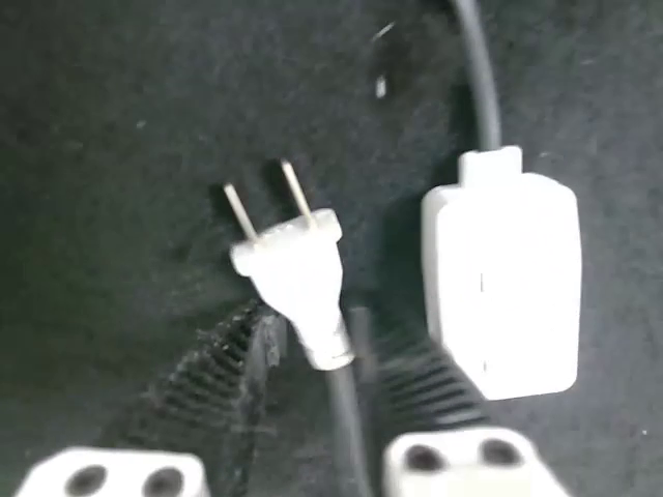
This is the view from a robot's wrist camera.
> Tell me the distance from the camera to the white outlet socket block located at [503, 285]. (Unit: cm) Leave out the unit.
10.0
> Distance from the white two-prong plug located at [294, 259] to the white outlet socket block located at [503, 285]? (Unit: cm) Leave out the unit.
4.5
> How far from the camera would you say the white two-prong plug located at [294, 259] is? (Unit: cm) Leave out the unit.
10.3
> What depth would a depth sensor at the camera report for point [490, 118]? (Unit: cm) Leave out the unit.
10.2
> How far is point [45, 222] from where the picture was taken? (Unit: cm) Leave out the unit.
10.6
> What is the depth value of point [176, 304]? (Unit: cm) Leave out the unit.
11.8
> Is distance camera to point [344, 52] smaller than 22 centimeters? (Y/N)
Y
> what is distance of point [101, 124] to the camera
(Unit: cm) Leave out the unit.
9.9
